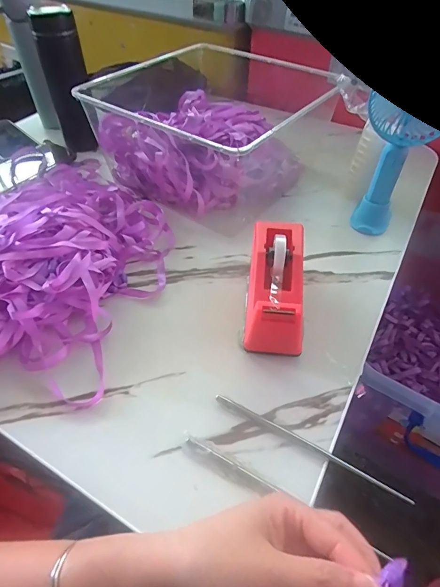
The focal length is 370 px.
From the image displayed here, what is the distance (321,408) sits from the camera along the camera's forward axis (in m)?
0.360

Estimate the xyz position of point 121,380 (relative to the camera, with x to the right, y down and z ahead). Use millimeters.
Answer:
(-100, 89, 377)

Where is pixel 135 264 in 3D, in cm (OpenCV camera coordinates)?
(-11.2, -3.8, 49.1)

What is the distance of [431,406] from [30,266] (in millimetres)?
521

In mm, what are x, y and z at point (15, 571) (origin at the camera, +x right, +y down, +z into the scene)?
(-132, 180, 241)

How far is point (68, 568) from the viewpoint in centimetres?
22.1

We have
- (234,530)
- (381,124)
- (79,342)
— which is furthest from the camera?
(381,124)

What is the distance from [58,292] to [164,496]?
0.758 feet

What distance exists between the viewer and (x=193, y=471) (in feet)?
1.054

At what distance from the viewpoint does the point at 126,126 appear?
1.885 ft

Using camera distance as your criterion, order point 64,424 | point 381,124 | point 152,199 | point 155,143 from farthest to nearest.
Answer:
point 152,199
point 155,143
point 381,124
point 64,424

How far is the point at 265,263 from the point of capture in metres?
0.406

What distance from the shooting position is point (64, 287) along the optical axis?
40.1cm

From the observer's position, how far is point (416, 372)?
65.1 cm

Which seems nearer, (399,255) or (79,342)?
(79,342)

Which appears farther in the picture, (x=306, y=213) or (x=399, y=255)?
(x=306, y=213)

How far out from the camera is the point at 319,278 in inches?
18.91

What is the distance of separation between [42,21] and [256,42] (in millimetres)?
425

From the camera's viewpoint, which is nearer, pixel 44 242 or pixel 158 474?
pixel 158 474

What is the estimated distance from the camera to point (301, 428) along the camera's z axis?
34.6cm

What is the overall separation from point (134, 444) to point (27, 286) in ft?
0.667

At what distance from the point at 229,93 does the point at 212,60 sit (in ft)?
0.275

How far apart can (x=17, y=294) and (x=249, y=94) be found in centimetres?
72.8
